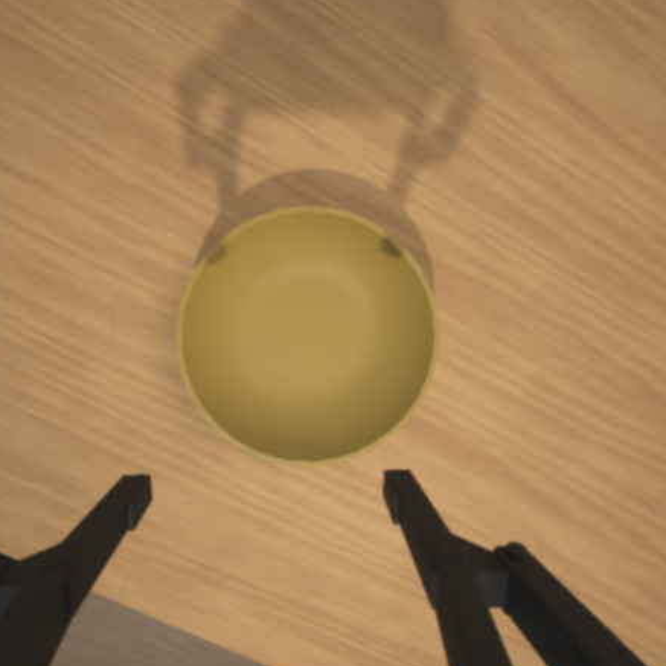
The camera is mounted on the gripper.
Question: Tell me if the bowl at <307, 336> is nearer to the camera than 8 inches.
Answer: No

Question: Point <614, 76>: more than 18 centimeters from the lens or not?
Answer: Yes

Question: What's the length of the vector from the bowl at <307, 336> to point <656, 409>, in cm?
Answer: Around 24.6 centimeters, point to point.

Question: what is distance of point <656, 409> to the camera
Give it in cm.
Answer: 30.3 centimeters.

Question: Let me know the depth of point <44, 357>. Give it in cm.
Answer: It's about 25.2 centimeters away.

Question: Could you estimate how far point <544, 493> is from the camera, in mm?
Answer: About 303 millimeters.

